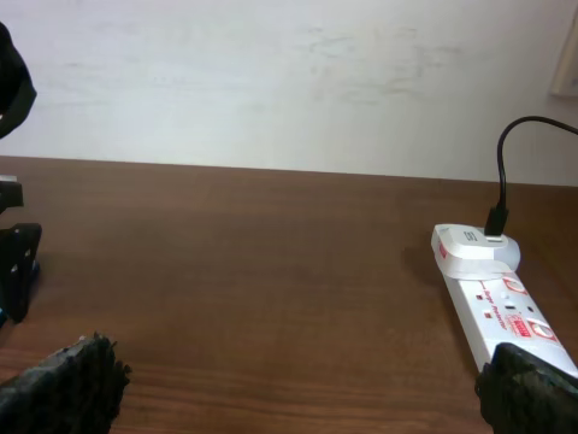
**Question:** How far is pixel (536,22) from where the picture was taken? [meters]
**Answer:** 0.498m

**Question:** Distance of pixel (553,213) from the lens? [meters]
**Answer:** 0.524m

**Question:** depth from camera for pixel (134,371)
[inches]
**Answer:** 11.4in

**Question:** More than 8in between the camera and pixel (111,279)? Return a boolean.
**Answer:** true

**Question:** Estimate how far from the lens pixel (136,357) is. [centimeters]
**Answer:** 30.3cm

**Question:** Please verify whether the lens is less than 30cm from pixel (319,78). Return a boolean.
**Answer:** false

